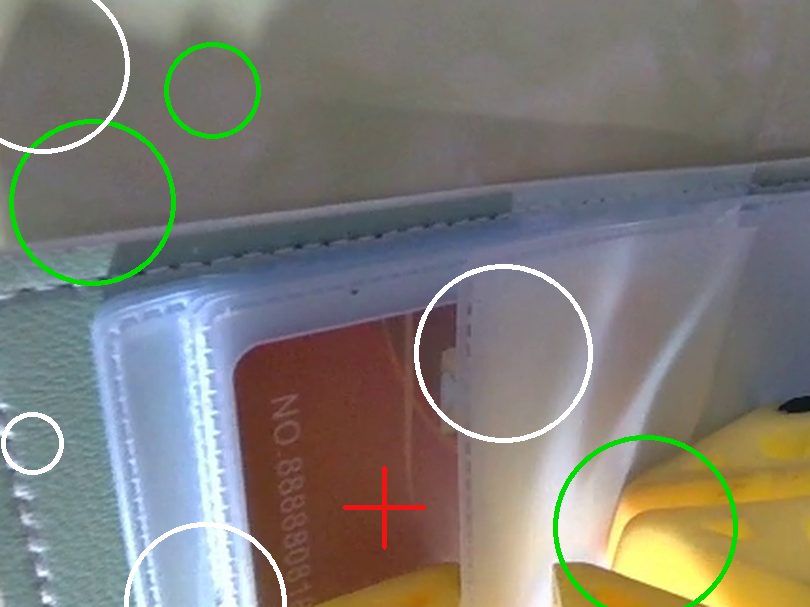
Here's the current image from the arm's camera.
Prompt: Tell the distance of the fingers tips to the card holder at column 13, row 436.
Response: Estimated at 0.057 m.

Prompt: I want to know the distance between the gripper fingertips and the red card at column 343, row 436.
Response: That's about 0.030 m.

